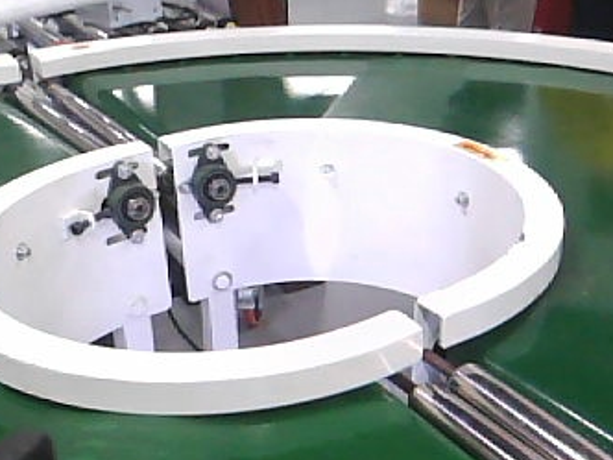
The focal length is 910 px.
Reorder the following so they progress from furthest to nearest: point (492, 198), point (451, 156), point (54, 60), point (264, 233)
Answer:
point (54, 60)
point (264, 233)
point (451, 156)
point (492, 198)

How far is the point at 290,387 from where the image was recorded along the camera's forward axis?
69.4 centimetres

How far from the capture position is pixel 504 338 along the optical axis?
785mm

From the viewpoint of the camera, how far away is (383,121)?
1.308m

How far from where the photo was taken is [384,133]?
1157 millimetres

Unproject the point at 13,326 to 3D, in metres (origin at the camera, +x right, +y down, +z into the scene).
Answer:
(-0.240, 0.080, 0.762)

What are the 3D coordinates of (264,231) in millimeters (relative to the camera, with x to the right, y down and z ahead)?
(-53, 3, 1213)

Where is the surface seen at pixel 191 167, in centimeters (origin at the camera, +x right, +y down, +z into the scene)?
(-14.3, -7.8, 115.6)

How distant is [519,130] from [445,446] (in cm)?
69.4

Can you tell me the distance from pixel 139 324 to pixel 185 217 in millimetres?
148

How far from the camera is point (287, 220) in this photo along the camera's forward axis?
47.47 inches

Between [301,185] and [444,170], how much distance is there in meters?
0.195

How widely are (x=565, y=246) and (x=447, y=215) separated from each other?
0.194m

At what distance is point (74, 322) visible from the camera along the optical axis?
3.451 ft

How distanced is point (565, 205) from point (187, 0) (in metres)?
1.319

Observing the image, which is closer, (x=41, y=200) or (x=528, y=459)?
(x=528, y=459)

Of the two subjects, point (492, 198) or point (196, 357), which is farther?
point (492, 198)

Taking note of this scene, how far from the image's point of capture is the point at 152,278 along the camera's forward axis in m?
1.172

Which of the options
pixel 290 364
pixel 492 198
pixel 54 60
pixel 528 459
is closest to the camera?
pixel 528 459

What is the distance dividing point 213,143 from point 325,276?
0.743ft

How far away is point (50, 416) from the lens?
705mm

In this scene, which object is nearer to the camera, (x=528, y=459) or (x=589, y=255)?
(x=528, y=459)

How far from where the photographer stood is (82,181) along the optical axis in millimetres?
1076
